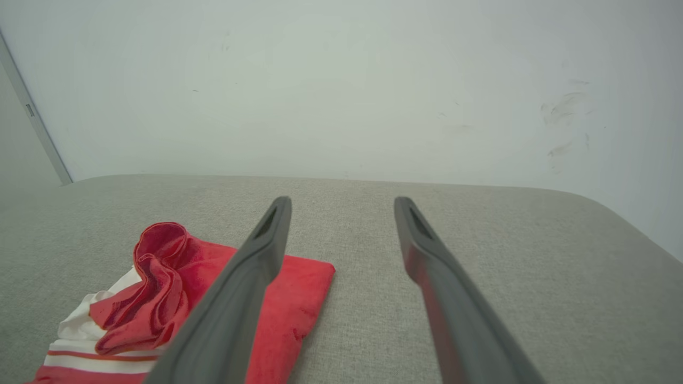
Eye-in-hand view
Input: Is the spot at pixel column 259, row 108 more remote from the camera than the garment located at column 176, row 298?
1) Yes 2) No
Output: 1
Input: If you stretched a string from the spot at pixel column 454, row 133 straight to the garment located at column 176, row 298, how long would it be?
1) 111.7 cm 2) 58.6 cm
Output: 2
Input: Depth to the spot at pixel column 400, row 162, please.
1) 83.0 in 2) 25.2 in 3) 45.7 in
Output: 2
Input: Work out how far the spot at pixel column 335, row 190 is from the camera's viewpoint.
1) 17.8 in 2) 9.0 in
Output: 1
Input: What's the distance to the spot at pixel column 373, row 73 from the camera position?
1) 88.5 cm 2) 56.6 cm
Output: 2
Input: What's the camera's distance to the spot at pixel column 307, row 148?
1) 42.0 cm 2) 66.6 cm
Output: 2
